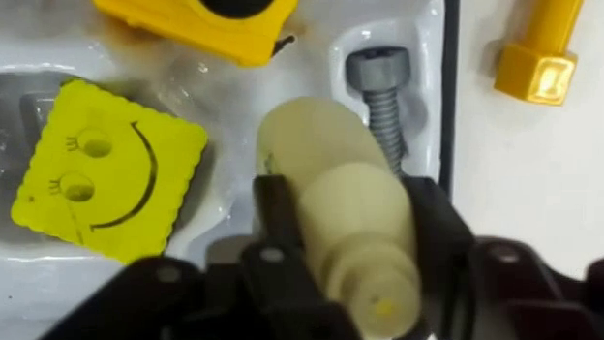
Subtracting the depth of pixel [157, 293] from that of the bolt near [382, 97] gives 5 inches.
The z-distance from the camera to pixel [287, 7] is 9 inches.
Of the pair pixel [523, 302] and pixel [298, 101], the one farther out is pixel [298, 101].
